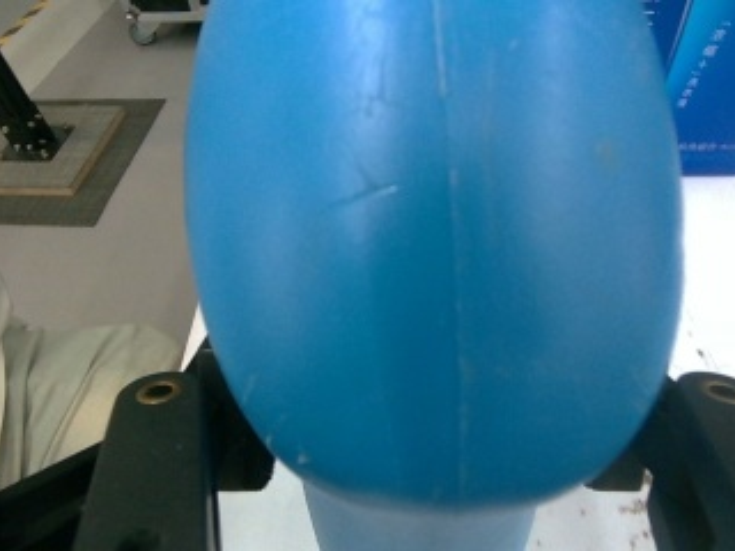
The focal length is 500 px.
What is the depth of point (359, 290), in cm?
5.4
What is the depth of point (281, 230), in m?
0.056
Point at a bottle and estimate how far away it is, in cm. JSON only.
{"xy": [439, 251], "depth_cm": 5.3}
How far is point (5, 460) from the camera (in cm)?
36.0
